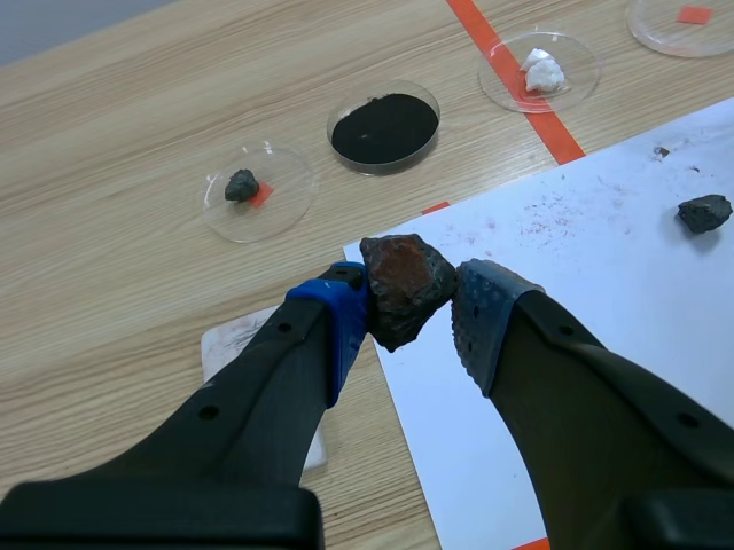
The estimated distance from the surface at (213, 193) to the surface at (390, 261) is 276mm.
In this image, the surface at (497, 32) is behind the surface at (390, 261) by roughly 261mm.
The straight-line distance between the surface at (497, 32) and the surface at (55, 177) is 414mm.
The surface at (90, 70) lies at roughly 472mm from the camera.
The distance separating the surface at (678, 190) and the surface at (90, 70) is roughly 554mm.
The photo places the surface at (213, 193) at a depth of 361mm.
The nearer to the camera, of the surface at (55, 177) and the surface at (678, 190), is the surface at (678, 190).
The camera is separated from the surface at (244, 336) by 283mm.
